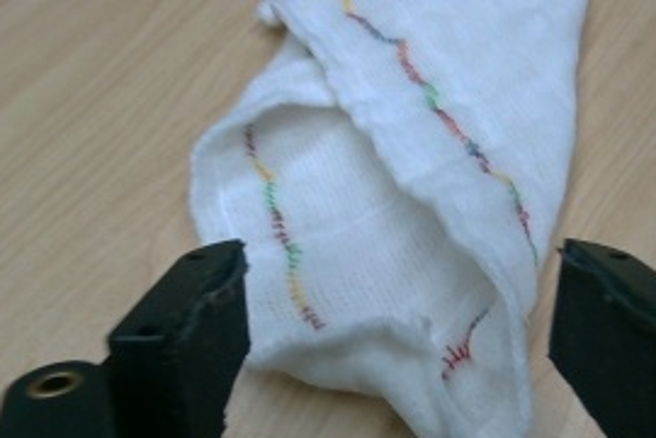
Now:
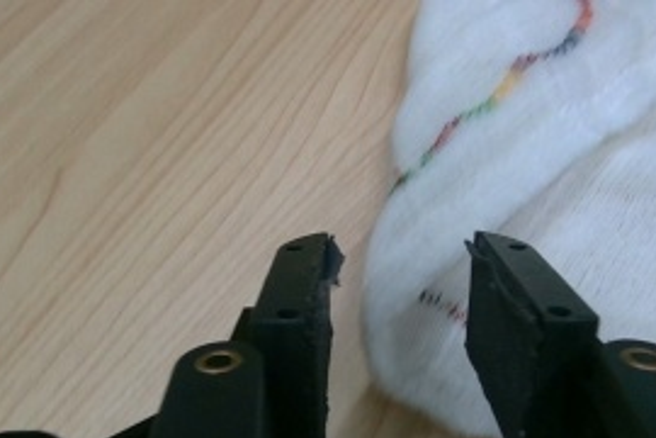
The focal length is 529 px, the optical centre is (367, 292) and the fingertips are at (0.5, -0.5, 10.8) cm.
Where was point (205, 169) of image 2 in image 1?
[85, 137]
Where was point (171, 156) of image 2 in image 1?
[59, 128]
